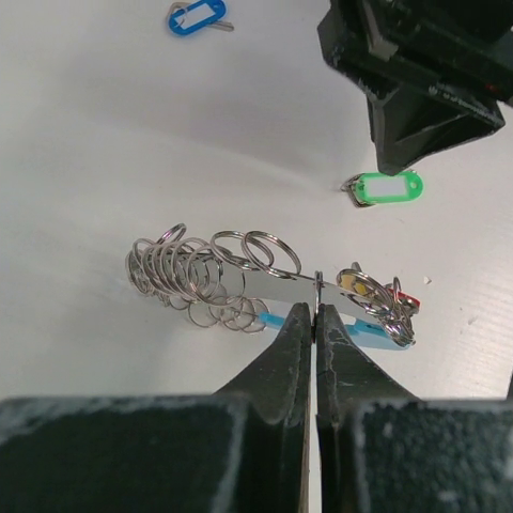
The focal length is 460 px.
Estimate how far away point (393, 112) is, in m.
0.226
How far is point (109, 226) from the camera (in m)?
0.306
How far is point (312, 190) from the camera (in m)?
0.325
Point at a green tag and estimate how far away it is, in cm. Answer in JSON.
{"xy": [378, 187], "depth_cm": 32.5}
